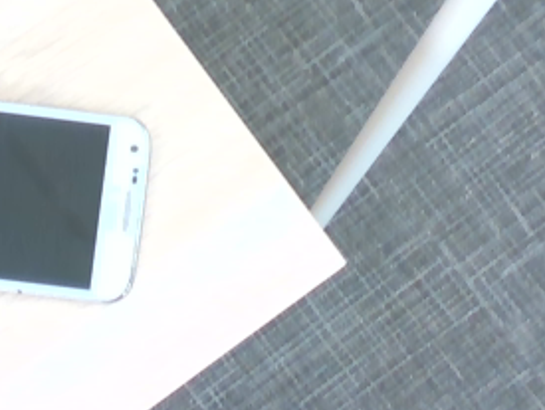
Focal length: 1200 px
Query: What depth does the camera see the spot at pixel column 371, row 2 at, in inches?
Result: Estimated at 45.4 in.
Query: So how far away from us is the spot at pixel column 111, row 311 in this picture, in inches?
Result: Depth: 16.9 in.
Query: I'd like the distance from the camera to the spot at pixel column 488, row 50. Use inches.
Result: Maybe 45.4 in.
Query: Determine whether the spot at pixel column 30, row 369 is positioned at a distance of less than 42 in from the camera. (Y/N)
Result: Y.
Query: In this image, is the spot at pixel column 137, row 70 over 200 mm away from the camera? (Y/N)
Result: Y.
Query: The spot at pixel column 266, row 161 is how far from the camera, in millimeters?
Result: It's about 432 mm away.
